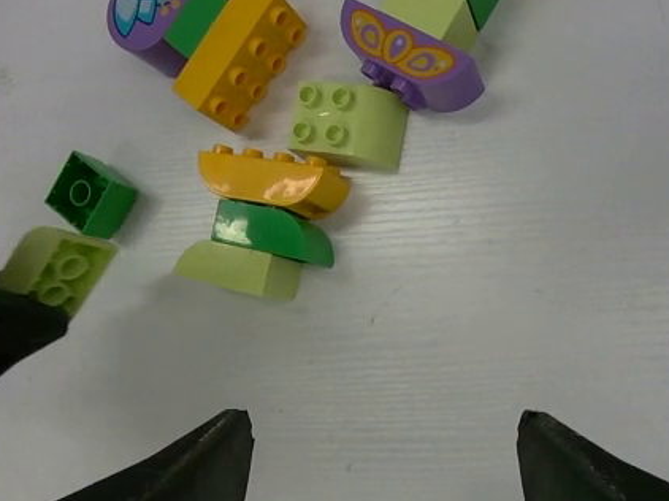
(1) Tell me if the yellow lego at (240, 54) is on the right or left side of the gripper as shown in the photo.
Solution: left
(2) To bring the yellow lego at (240, 54) to the light green brick at (349, 124), should the robot move it toward the left or the right side of the image?
Solution: right
(3) Would a leftward move of the gripper carry it away from the purple brick at (430, 73)? True or false?
Solution: true
